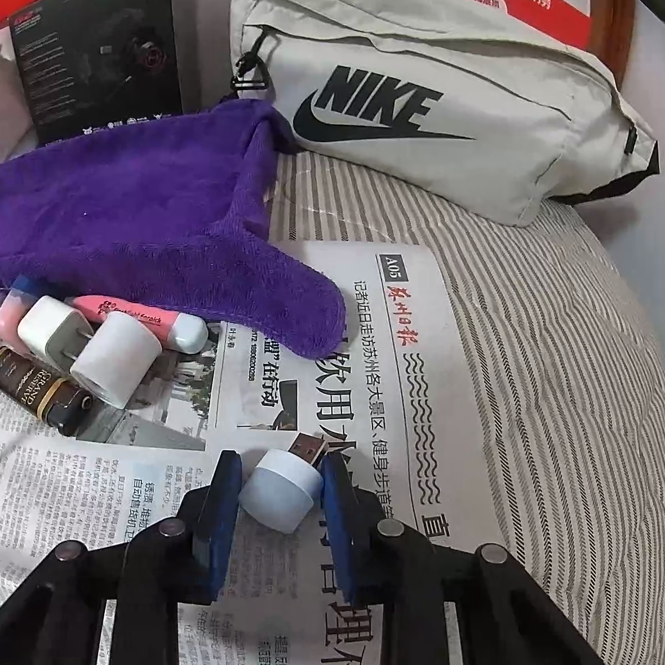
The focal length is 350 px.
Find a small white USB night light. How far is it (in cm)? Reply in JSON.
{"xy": [283, 490], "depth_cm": 10.6}
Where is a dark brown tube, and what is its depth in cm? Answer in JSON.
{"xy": [40, 394], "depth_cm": 13.1}
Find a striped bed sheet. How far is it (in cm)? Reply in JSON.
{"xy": [556, 357], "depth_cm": 15.7}
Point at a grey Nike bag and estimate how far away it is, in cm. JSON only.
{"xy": [443, 98], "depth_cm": 16.2}
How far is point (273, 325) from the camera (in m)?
0.149
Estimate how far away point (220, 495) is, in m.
0.088
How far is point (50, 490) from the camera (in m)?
0.118
